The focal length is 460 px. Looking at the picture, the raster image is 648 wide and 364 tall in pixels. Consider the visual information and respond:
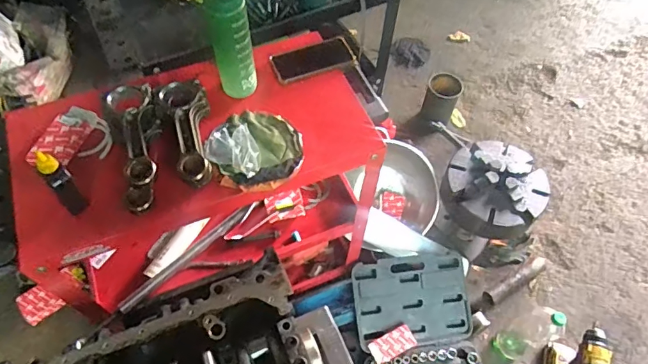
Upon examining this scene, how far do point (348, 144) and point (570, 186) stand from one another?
122.5 centimetres

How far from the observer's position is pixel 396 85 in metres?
1.97

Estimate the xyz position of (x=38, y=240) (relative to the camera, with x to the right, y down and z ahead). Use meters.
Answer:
(-0.460, 0.094, 0.748)

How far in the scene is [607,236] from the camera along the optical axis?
5.347 feet

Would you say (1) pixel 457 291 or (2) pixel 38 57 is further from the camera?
(2) pixel 38 57

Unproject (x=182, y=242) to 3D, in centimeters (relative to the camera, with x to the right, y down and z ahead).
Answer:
(-33.7, 14.5, 110.5)

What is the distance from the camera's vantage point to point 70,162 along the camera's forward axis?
0.82 m

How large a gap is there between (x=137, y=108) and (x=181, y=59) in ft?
0.64

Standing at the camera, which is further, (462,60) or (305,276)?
(462,60)

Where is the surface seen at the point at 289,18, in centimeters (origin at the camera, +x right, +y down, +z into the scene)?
(-8.1, -38.7, 109.4)

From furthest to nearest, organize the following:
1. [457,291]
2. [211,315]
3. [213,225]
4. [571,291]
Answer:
1. [571,291]
2. [457,291]
3. [213,225]
4. [211,315]

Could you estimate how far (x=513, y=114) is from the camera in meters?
1.92

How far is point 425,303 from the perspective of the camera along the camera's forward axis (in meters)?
1.36

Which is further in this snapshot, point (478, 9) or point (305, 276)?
point (478, 9)

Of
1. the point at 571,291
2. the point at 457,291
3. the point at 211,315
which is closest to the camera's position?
the point at 211,315

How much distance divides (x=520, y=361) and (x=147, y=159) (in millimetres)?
1191

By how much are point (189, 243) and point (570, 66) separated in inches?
72.31

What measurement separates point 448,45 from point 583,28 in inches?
27.44

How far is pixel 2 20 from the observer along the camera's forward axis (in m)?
1.53

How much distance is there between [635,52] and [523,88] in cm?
66.6

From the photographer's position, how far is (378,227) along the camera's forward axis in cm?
144.9

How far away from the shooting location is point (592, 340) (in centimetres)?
118.2

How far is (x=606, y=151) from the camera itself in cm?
183.9
